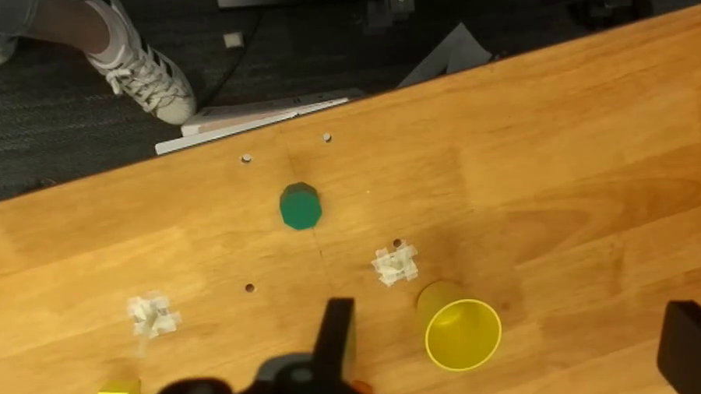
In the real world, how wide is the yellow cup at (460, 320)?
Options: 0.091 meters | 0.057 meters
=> 0.091 meters
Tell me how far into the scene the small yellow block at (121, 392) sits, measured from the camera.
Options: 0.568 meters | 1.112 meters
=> 0.568 meters
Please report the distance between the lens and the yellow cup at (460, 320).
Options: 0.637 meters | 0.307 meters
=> 0.637 meters
